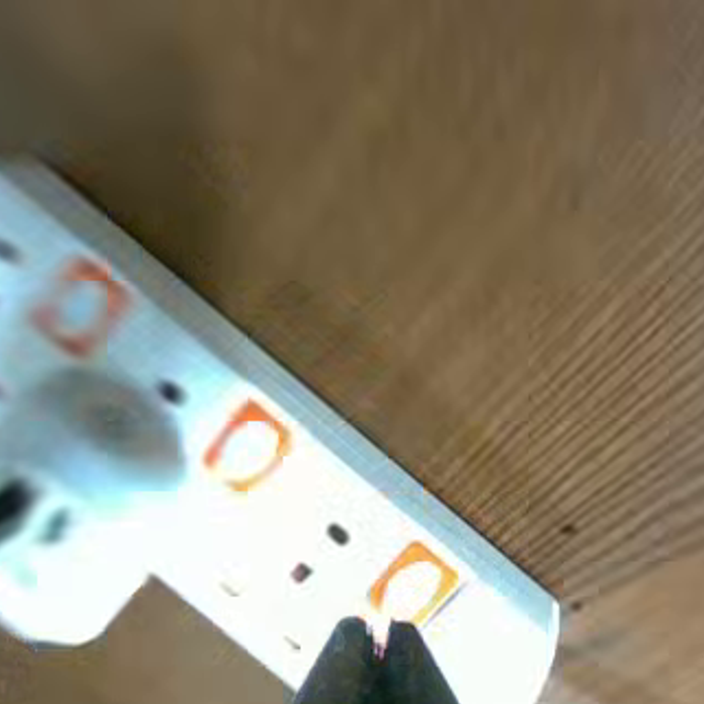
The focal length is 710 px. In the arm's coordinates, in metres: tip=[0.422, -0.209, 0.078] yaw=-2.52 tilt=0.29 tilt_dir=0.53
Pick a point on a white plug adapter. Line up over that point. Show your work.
White plug adapter: at (73, 428)
Spot straight below the gripper: (493, 383)
Gap right in the picture: about -0.082 m
Gap up in the picture: about 0.002 m
Picture right, in the arm's axes = (cos(yaw), sin(yaw)) = (cos(-2.52), sin(-2.52)) = (-0.813, -0.582)
Picture up, in the arm's axes = (-sin(yaw), cos(yaw)) = (0.582, -0.813)
Move = gap right * picture right + gap up * picture up = -0.082 * (-0.813, -0.582) + 0.002 * (0.582, -0.813) = (0.068, 0.046) m
Target = tip + move = (0.422, -0.209) + (0.068, 0.046) = (0.490, -0.163) m
Distance to move = sqrt(0.068^2 + 0.046^2) = 0.082 m
Lined up to begin with (within 0.02 m)? 0.082 >= 0.02, so no
